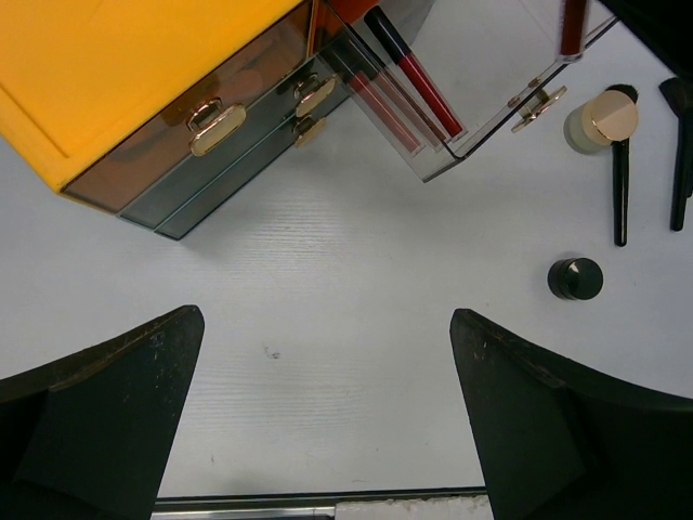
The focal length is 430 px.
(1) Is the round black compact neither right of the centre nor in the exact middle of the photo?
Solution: no
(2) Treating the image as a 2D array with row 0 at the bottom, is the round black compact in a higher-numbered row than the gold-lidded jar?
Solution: no
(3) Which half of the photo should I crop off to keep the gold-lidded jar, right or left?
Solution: left
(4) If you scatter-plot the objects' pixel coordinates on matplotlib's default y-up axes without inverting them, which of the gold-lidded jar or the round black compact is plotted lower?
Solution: the gold-lidded jar
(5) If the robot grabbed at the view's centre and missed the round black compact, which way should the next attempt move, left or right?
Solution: right
